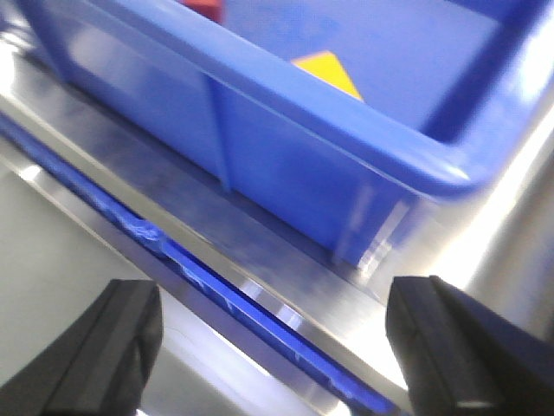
<question>Depth to the bin at pixel (286, 95), please. Roughly is fine. Tell me briefly.</question>
<answer>177 mm.</answer>
<question>Depth to the yellow brick at pixel (326, 72), please. Roughly is fine. Tell me briefly.</question>
<answer>359 mm.</answer>
<question>Estimate the left/right move needed to align the gripper with the yellow brick at pixel (326, 72). Roughly is fine. Tell me briefly.</question>
<answer>Approximately 41 mm to the right.</answer>
<question>up or down in the picture so the gripper points at the yellow brick at pixel (326, 72)
Tell me briefly.</question>
<answer>Up, toward the yellow brick at pixel (326, 72).</answer>
